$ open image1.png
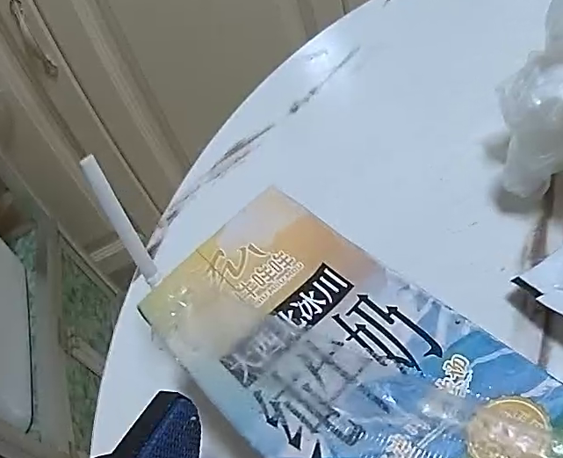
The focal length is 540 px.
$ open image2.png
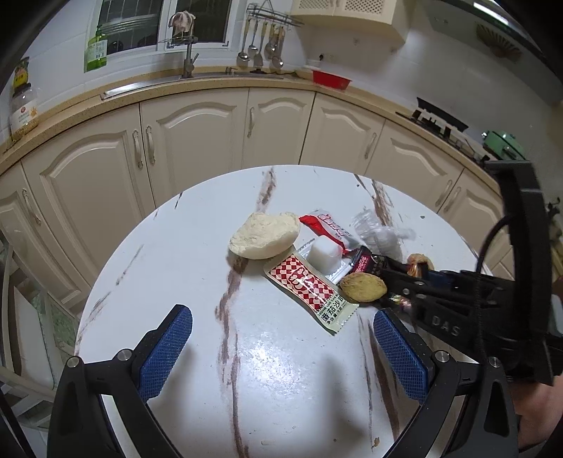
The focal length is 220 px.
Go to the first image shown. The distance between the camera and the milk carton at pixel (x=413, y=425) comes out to 10.5 cm.
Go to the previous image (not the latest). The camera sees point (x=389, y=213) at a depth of 21.3 cm.
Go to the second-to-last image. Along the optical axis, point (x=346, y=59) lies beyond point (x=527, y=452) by 19.5 cm.
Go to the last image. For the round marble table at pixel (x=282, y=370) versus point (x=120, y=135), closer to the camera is the round marble table at pixel (x=282, y=370).
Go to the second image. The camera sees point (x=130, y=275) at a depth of 17.9 cm.
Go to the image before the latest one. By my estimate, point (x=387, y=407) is 11.1 cm from the camera.
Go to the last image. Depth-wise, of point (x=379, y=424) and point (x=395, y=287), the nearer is point (x=379, y=424).
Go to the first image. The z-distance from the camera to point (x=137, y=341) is 21.0 cm.
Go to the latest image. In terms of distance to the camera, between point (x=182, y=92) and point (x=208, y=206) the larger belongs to point (x=182, y=92).
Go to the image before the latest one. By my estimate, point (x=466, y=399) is 10.4 cm from the camera.
